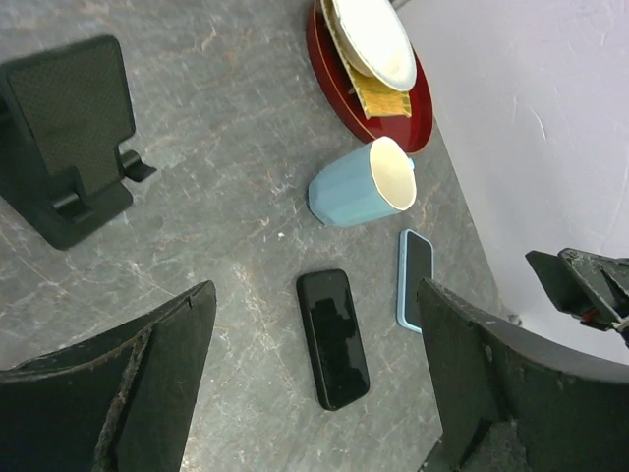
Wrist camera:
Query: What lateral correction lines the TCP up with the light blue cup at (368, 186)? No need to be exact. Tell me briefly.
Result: Around 5 cm to the right.
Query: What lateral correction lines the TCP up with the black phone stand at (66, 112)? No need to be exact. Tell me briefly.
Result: Around 14 cm to the left.
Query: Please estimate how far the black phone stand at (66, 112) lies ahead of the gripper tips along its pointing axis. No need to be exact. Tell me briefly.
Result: 10 cm along the approach axis.
